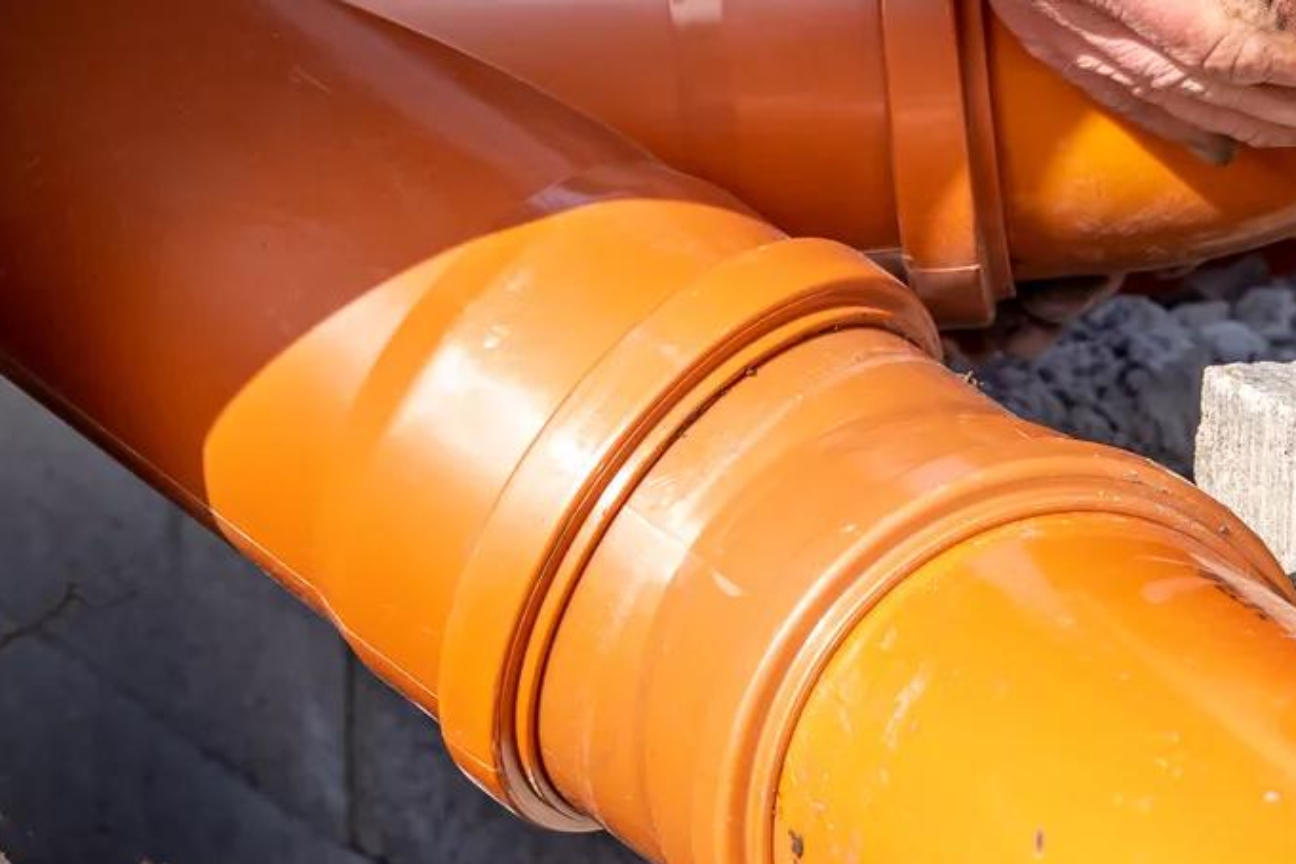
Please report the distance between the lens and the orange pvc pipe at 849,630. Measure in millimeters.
1265 mm.

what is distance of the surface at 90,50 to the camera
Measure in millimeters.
1436 mm.

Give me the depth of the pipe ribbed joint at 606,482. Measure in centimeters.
131.2 cm.

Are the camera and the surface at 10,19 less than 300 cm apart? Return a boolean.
True

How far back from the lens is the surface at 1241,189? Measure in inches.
57.5 in.

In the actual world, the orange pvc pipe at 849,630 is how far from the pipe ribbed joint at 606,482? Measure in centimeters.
8.1 cm.

